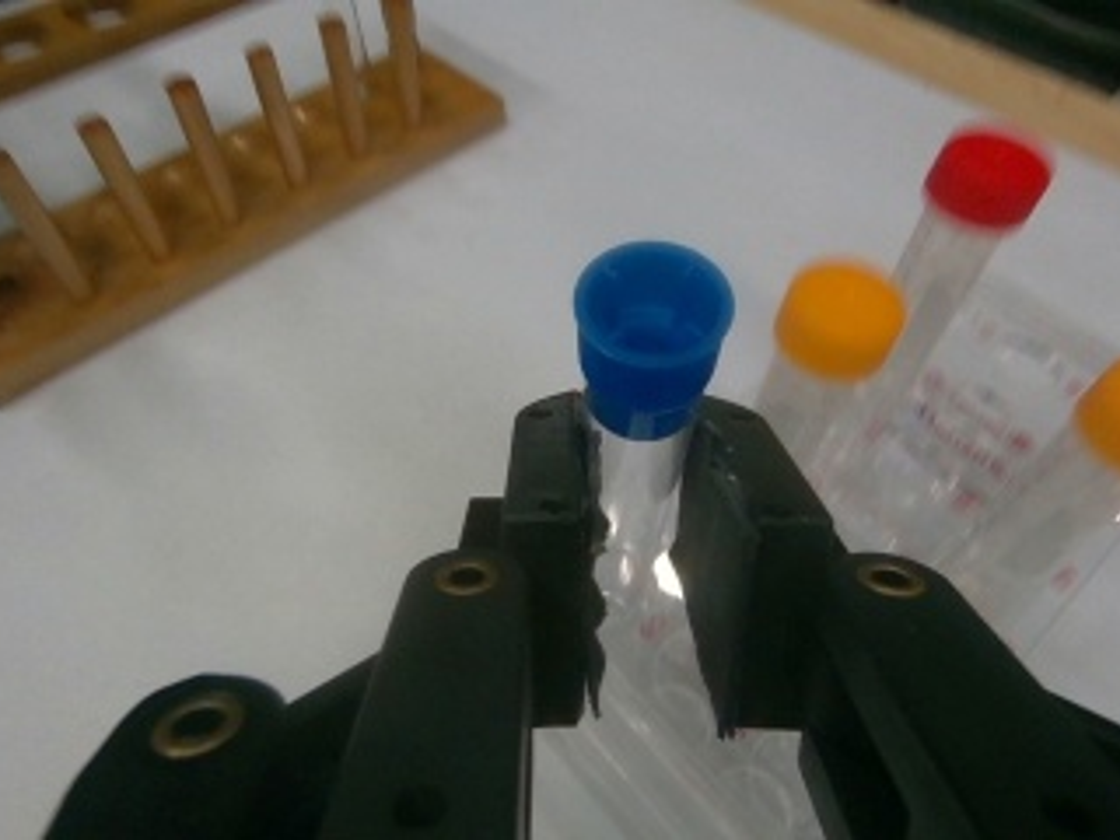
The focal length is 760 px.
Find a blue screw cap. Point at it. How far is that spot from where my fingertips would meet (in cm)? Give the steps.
Where the fingertips would meet: at (619, 463), depth ≈ 11.2 cm
Blue screw cap: at (656, 302), depth ≈ 6.7 cm
Ahead = object depth − fingertip depth = 6.7 − 11.2 = -4.5 cm
Right of the fingertips ≈ 0.0 cm
Down from the fingertips ≈ -1.7 cm
Straight-line distance = √(ahead² + right² + down²) = √((-4.5)² + 0.0² + (-1.7)²) = 4.8 cm
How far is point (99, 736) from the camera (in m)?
0.201
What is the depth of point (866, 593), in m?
0.069
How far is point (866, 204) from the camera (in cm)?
33.2
